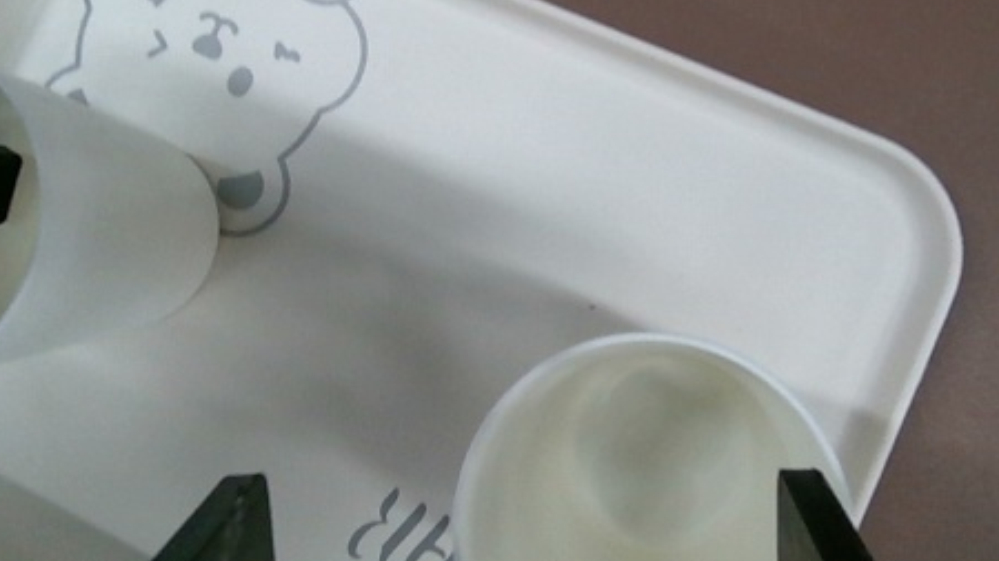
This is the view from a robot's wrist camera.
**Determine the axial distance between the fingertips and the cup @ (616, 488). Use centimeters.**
7.6

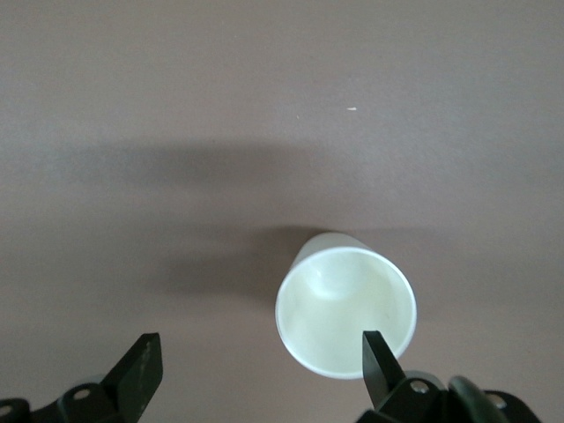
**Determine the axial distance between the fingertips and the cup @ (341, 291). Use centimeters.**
10.0

